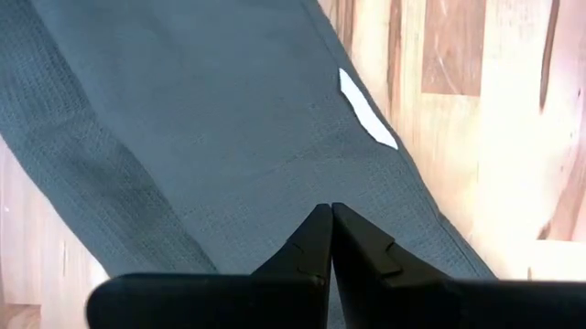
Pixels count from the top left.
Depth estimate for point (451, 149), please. Approximately 8.6 inches.
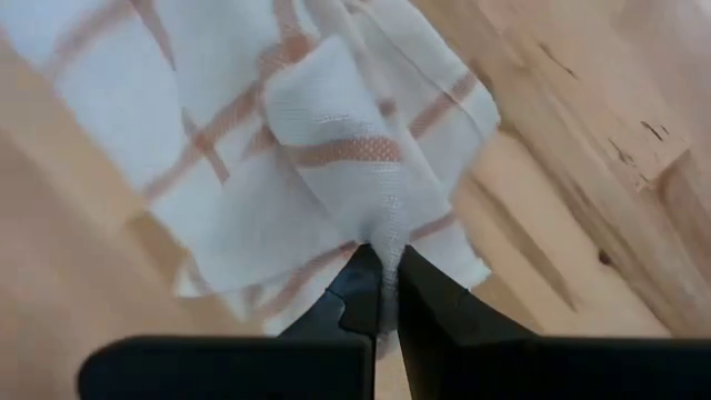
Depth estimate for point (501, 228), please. Approximately 7.3 inches.
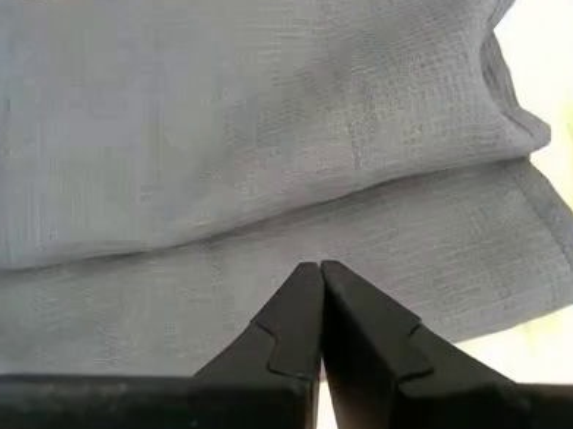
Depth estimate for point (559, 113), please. Approximately 10.8 inches.
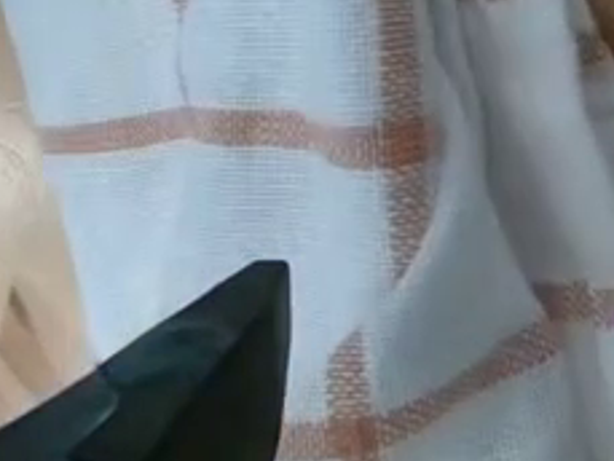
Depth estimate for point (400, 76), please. Approximately 5.0 inches.
